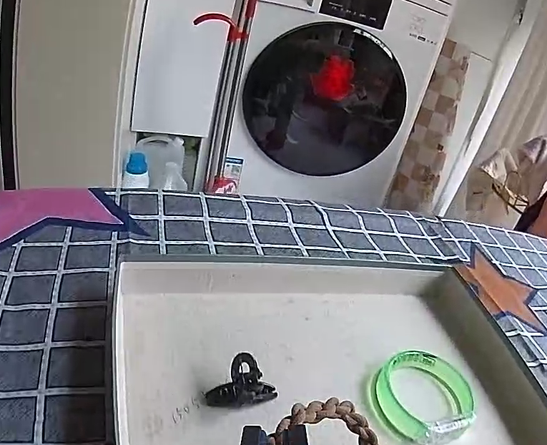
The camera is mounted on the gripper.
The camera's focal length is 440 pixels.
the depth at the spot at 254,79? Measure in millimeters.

1236

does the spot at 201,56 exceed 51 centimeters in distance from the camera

Yes

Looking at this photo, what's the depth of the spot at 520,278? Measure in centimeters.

49.0

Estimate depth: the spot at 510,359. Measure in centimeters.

30.8

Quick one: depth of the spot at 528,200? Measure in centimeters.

103.9

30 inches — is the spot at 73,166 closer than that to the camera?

No

